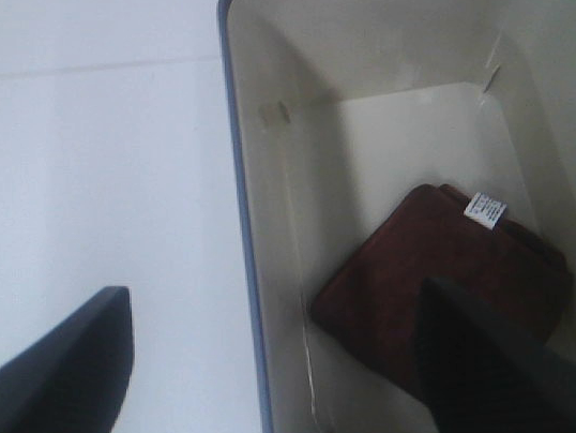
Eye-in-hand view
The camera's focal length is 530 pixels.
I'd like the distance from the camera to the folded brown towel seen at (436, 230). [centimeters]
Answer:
~45.2 centimeters
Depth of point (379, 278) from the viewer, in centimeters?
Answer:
~44.9 centimeters
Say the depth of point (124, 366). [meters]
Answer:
~0.115 meters
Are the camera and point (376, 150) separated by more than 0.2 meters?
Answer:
yes
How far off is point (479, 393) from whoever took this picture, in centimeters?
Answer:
~9.4 centimeters
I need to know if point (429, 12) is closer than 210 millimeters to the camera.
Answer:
no
